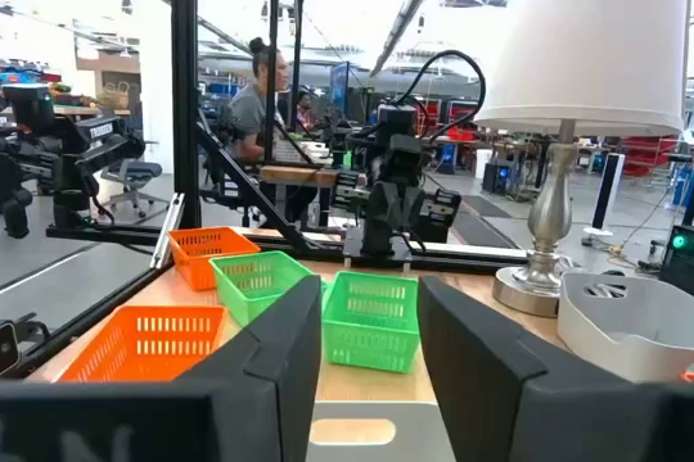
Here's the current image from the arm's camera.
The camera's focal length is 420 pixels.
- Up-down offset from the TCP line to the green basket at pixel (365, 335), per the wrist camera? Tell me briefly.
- Go 19.8 cm down.
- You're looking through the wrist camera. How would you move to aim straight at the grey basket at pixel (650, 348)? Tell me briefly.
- Move 28.9 cm right and 18.7 cm down.
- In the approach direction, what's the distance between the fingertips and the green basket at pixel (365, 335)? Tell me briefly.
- I'd say 27.1 cm.
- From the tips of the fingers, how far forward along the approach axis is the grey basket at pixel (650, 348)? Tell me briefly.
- Roughly 23.2 cm.
